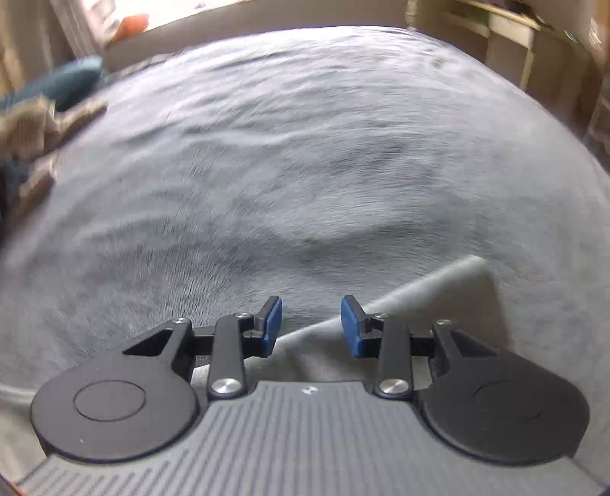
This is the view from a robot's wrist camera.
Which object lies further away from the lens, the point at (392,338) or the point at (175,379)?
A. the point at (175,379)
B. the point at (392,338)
B. the point at (392,338)
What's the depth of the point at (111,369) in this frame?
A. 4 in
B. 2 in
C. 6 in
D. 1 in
B. 2 in
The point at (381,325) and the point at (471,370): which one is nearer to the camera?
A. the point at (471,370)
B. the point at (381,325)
A. the point at (471,370)
